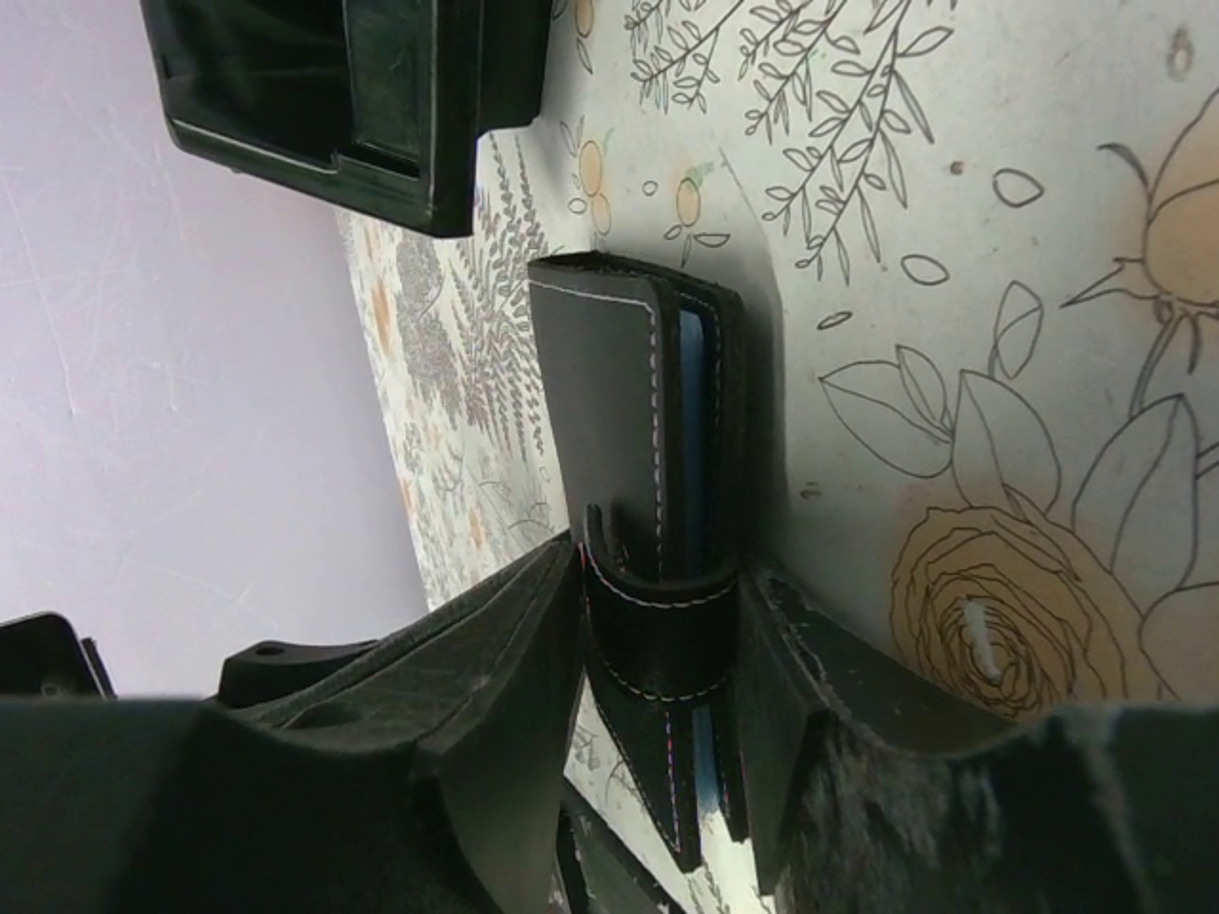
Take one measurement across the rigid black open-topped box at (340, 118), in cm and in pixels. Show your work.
Real size ≈ 7.8 cm
Endpoints: (166, 118), (532, 118)
Apparent size = 532 - 166 = 366 px
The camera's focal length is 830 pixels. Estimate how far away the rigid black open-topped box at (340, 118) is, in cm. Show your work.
Depth = focal length × real size / apparent size = 830 × 7.8 / 366 = 17.7 cm
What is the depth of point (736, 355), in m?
0.129
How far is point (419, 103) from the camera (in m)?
0.156
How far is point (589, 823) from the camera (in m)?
0.310
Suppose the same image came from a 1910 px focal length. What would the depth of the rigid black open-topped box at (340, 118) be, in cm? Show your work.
Depth = focal length × real size / apparent size = 1910 × 7.8 / 366 = 40.7 cm
